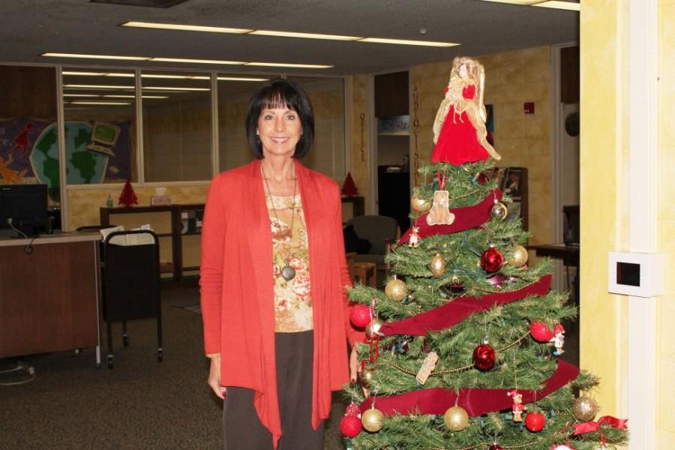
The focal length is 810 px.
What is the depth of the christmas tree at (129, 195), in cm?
970.3
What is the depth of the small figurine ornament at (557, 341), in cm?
235.5
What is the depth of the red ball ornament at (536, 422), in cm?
225.8
